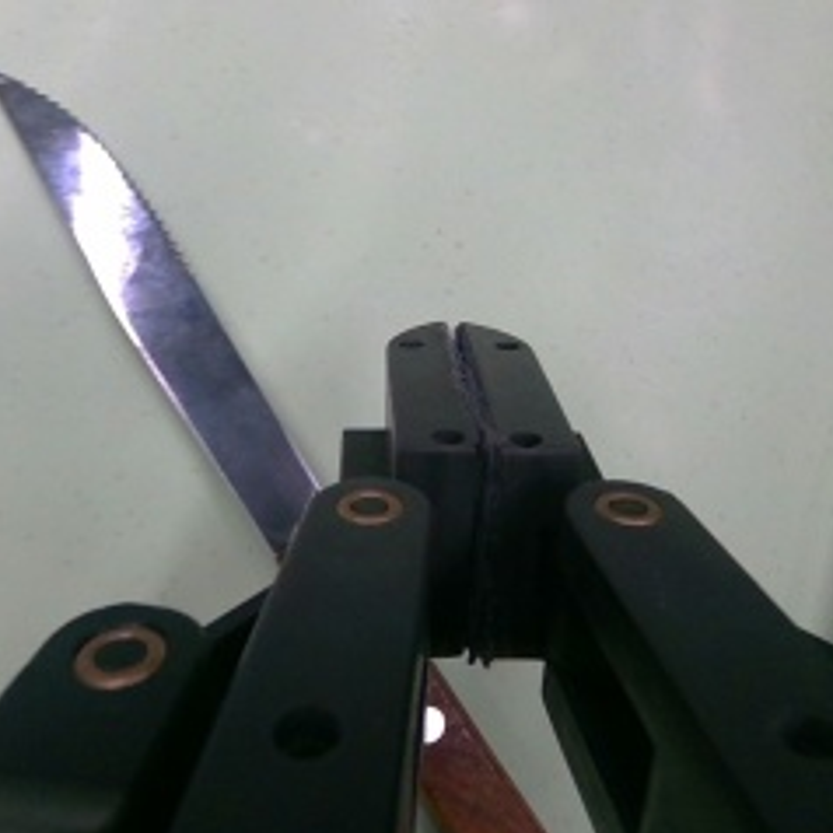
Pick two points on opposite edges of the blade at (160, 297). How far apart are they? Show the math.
Physical size ≈ 1.6 cm
Endpoints: (122, 320), (194, 277)
Size in pixels = √((194 - 122)² + (320 - 277)²) = 84 px
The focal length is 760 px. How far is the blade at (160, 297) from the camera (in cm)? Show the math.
Distance = focal length · physical size / size in pixels = 760 · 1.6 / 84 = 14.5 cm
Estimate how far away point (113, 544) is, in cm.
13.2
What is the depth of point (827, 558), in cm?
15.6
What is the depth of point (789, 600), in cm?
15.3
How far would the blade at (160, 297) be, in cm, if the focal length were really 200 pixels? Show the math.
Distance = focal length · physical size / size in pixels = 200 · 1.6 / 84 = 3.8 cm
